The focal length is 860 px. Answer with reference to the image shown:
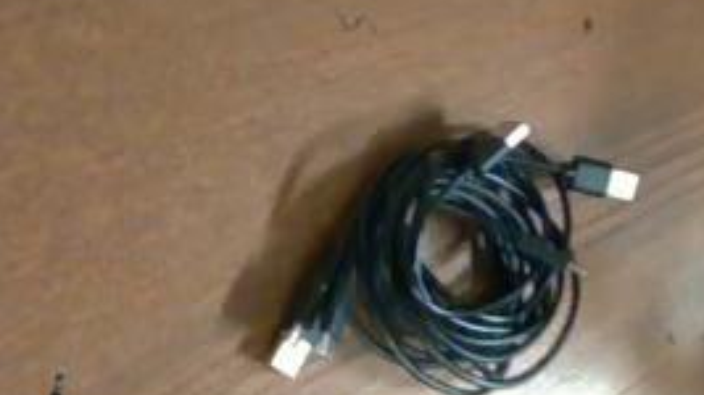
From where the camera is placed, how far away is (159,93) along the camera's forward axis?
0.300 m

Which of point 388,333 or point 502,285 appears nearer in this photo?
point 388,333

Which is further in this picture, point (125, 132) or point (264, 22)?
point (264, 22)

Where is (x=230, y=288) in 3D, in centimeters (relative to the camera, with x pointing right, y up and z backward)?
(-4.0, -3.1, -30.4)

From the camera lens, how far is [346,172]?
0.326m

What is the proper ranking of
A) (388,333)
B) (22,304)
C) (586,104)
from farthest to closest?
(586,104), (388,333), (22,304)

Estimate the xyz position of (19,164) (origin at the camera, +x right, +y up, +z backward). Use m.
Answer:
(-0.099, 0.010, -0.281)

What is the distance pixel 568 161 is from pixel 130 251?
0.562 ft

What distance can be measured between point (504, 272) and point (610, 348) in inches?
2.83

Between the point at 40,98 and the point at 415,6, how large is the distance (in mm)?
141

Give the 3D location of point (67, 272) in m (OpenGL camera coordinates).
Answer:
(-0.086, -0.023, -0.284)

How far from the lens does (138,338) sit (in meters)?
0.291

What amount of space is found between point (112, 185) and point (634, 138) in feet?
0.751

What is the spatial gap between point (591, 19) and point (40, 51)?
0.752ft

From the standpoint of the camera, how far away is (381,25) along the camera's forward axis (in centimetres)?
33.6

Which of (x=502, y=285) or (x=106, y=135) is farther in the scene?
(x=502, y=285)

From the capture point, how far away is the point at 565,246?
0.337 metres

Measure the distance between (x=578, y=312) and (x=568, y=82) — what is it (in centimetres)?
10.2

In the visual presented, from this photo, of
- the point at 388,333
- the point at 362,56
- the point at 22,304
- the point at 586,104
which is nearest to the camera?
the point at 22,304

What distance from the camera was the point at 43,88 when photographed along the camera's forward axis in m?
0.285

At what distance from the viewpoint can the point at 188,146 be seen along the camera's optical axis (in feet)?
0.993

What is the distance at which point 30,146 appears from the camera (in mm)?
283

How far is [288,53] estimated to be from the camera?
32.0 centimetres
